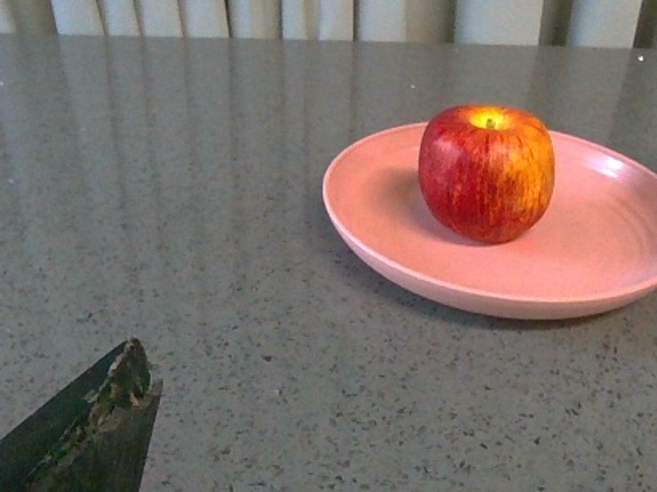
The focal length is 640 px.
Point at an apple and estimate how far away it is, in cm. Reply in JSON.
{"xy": [488, 174], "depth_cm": 30.9}
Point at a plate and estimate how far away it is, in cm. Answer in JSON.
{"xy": [613, 254], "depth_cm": 33.2}
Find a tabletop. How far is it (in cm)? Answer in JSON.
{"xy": [159, 222], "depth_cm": 36.4}
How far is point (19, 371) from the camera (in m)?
0.258
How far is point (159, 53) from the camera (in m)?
0.655
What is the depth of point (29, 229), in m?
0.356
